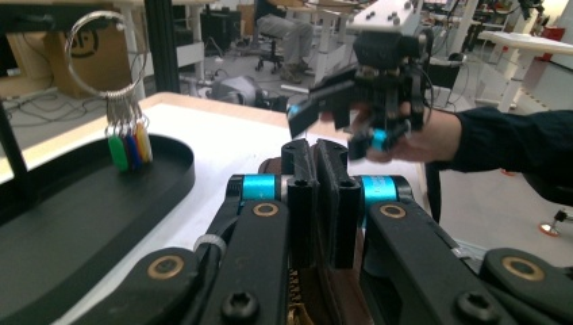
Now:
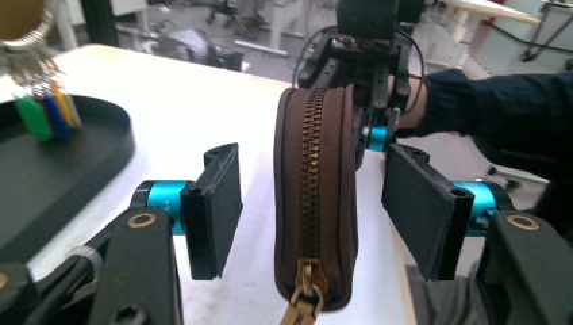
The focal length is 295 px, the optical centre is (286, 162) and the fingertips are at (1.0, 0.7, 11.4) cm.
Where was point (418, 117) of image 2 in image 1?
[453, 149]
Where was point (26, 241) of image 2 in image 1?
[108, 254]
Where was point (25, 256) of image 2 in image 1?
[106, 267]
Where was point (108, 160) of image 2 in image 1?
[175, 188]
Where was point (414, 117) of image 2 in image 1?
[449, 149]
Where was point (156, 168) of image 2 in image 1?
[211, 196]
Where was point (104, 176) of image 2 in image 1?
[171, 202]
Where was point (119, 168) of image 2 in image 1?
[183, 195]
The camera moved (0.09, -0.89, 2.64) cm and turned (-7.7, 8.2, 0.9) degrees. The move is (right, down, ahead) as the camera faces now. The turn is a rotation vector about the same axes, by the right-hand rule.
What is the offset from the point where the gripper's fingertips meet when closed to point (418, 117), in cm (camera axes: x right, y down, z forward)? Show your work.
Same point in image 1: (453, 149)
Lens distortion: small, but there's too little parallax to triangulate reliably
Depth ≈ 32.3 cm
Right of the camera = (x - centre x) * depth / focal length = (418 - 286) * 32.3 / 295 = 14.5 cm
Down from the camera = (y - centre y) * depth / focal length = (117 - 162) * 32.3 / 295 = -4.9 cm
Offset = (right, down, depth) - fingertips = (14.5, -4.9, 32.3) - (1.0, 0.7, 11.4) = (13.5, -5.6, 20.9) cm
Would closing now pinch that exact spot? no
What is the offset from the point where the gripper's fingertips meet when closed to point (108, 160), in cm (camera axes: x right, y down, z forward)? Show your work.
Same point in image 1: (175, 188)
Lens distortion: small
With the camera's turn undone = (175, 188) rotated by (7.7, -8.2, -0.9) degrees = (124, 151)
Parallax in x = 124 - 108 = 16 px
Pixels from centre = 124 - 286 = -162 px
Depth = (focal length * move right - pixels from centre * move ahead) / parallax = (295 * 0.09 - (-162) * 2.64) / 16 = (26.55 - (-427.68)) / 16 = 454.23 / 16 = 28.4 cm
Right of the camera ≈ -17.3 cm
Down from the camera ≈ -0.2 cm
Offset = (right, down, depth) - fingertips = (-17.3, -0.2, 28.4) - (1.0, 0.7, 11.4) = (-18.3, -0.9, 17.0) cm
Would closing now pinch that exact spot? no
